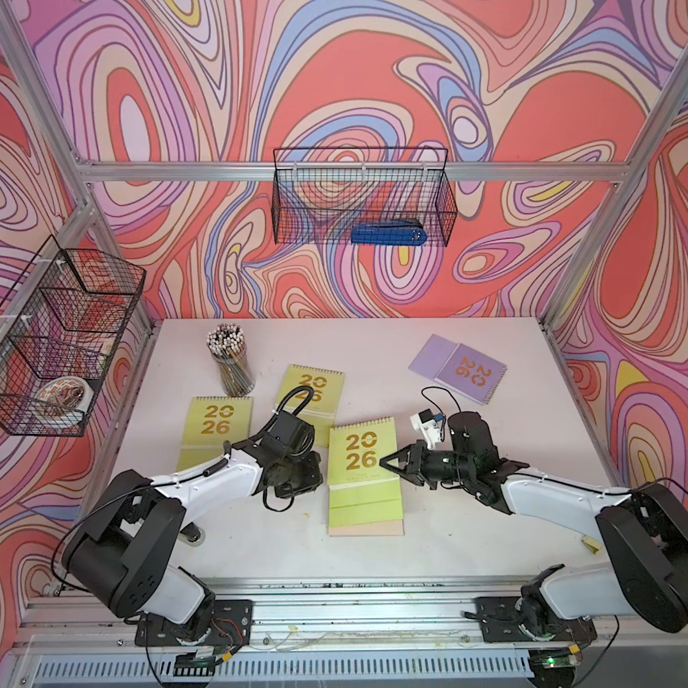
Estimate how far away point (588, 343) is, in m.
1.087
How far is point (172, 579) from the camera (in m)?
0.550
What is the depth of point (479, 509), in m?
0.891
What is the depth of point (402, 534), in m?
0.844
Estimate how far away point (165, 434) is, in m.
0.991
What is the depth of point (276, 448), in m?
0.711
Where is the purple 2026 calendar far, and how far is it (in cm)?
(459, 367), 110.2 cm
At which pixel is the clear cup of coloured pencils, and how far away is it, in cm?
(227, 343), 92.7 cm
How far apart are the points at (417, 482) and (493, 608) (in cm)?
25.8
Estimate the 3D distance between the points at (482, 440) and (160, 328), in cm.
94.5
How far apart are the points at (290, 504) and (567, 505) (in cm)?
44.8
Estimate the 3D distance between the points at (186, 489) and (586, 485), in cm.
50.6
